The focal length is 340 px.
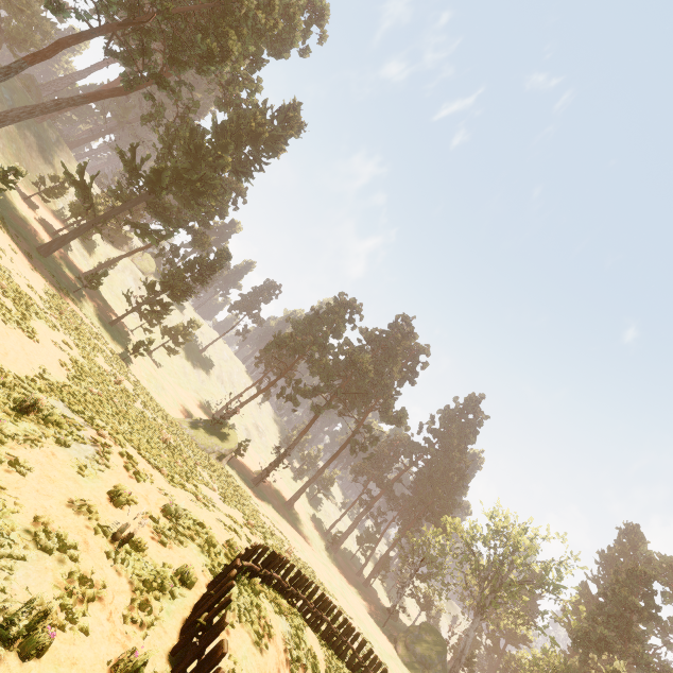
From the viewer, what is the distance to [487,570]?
148 feet

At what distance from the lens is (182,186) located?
35230 millimetres

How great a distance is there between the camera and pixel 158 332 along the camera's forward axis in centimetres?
6328

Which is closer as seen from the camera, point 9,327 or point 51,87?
point 9,327

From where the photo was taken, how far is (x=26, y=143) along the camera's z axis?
5189 centimetres

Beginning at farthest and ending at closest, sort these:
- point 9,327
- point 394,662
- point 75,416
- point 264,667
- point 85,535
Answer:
point 394,662
point 9,327
point 75,416
point 264,667
point 85,535

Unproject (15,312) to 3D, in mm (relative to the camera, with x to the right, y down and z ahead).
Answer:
(-14804, -1089, 15729)

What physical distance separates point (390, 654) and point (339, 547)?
96.1ft

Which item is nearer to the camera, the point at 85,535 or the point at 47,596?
the point at 47,596

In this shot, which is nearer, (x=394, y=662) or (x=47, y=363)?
(x=47, y=363)

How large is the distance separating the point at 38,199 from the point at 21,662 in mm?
63980

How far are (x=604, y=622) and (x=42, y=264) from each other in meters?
70.2

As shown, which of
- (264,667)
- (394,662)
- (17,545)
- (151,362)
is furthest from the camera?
(151,362)

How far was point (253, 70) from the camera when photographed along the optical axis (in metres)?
39.6

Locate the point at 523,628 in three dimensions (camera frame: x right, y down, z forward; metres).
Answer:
(33.06, 51.60, 59.71)

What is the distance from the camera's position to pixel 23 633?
441cm

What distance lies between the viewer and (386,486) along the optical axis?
6513 cm

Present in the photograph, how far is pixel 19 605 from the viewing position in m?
4.85

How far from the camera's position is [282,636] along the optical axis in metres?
10.4

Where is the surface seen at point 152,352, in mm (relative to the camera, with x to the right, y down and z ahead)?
(-30241, 2752, 55956)

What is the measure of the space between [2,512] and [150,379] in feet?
121

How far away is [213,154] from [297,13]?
18.8 m

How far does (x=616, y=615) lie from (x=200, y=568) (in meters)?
50.2
